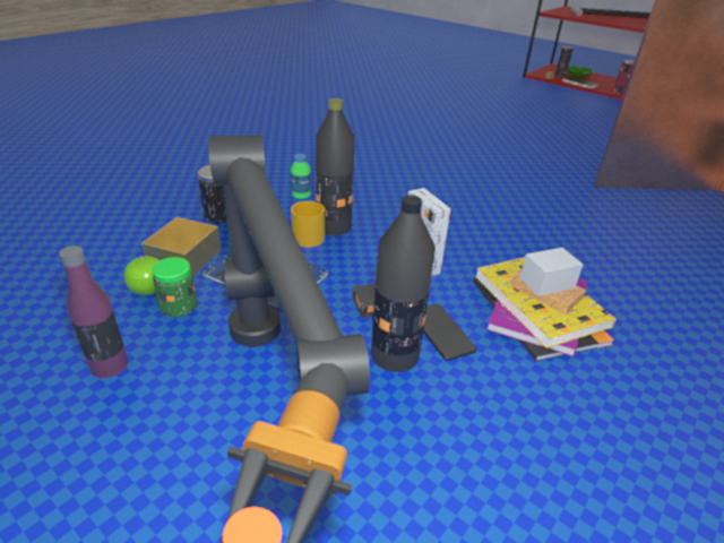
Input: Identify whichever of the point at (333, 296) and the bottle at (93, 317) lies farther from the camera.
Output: The point at (333, 296)
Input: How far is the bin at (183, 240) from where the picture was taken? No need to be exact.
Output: 119 cm
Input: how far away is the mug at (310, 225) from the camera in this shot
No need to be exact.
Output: 117 cm
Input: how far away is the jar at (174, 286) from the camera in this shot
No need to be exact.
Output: 94 cm
